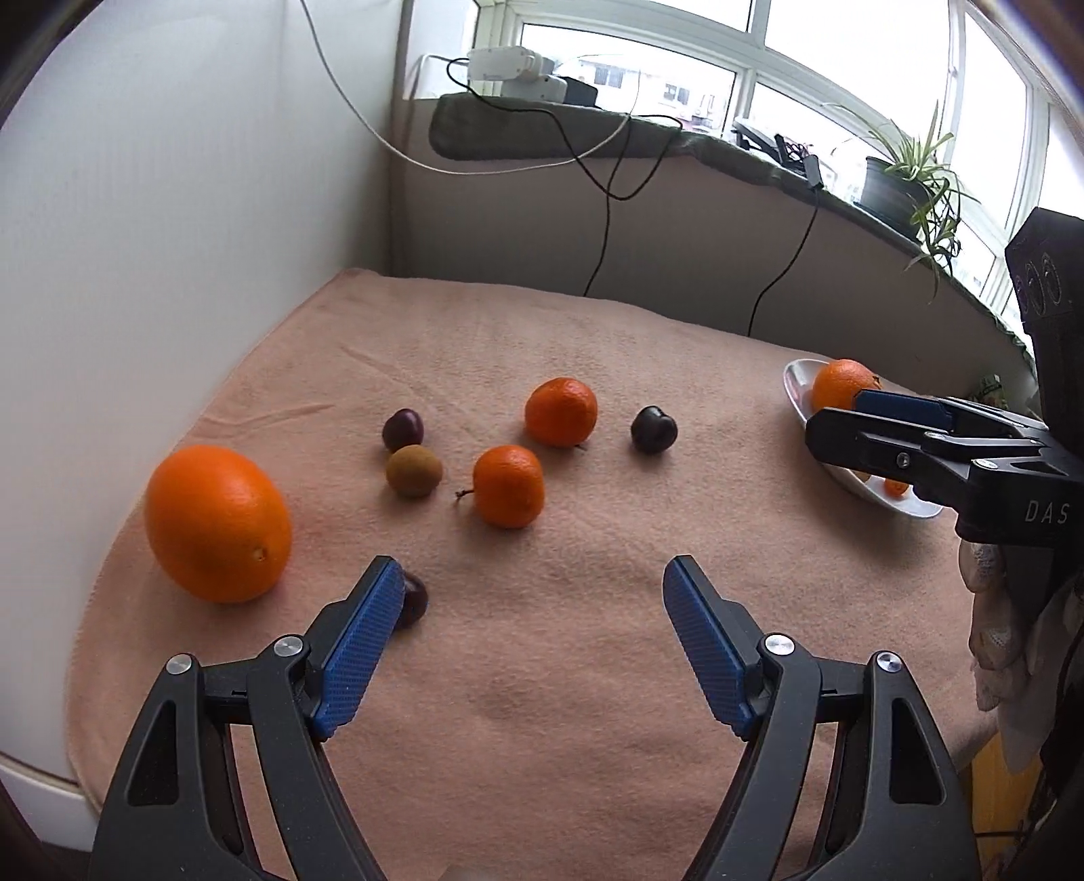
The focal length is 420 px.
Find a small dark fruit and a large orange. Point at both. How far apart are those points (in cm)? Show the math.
Small dark fruit: pixel (652, 429), depth ≈ 22.9 cm
Large orange: pixel (562, 408), depth ≈ 21.6 cm
Gap across the image ≈ 5.3 cm
Depth gap = 22.9 - 21.6 = 1.3 cm
Straight-line distance = √(gap across the image² + depth gap²) = √(5.3² + 1.3²) = 5.5 cm
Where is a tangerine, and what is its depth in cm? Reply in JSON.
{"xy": [845, 377], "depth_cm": 24.7}
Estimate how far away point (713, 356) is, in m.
0.33
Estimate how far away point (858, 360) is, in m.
0.52
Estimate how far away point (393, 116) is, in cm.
35.2
